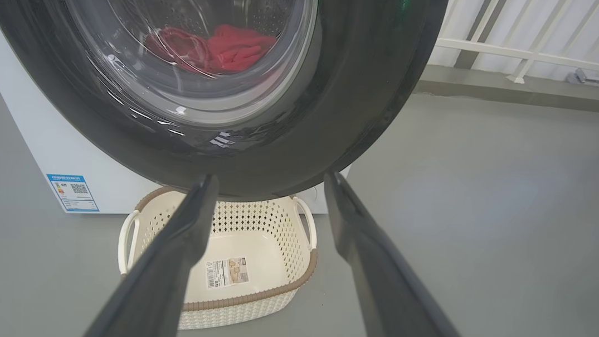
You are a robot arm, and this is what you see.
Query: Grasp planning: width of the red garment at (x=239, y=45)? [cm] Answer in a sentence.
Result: The width across the red garment at (x=239, y=45) works out to 7.2 centimeters.
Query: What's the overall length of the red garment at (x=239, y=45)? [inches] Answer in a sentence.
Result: The maximum extent of the red garment at (x=239, y=45) is roughly 4.0 inches.
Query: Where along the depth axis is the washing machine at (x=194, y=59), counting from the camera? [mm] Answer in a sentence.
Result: From the viewpoint of this photo, the washing machine at (x=194, y=59) is 474 millimeters away.
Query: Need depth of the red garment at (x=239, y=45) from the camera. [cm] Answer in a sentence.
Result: The z-distance from the camera to the red garment at (x=239, y=45) is 46.3 centimeters.
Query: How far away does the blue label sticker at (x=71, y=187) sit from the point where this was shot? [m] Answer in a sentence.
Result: The distance between the lens and the blue label sticker at (x=71, y=187) is 0.532 meters.
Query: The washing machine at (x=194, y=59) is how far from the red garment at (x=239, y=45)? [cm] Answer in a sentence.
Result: In the real scene, the red garment at (x=239, y=45) and the washing machine at (x=194, y=59) are separated by 8.3 centimeters, point to point.
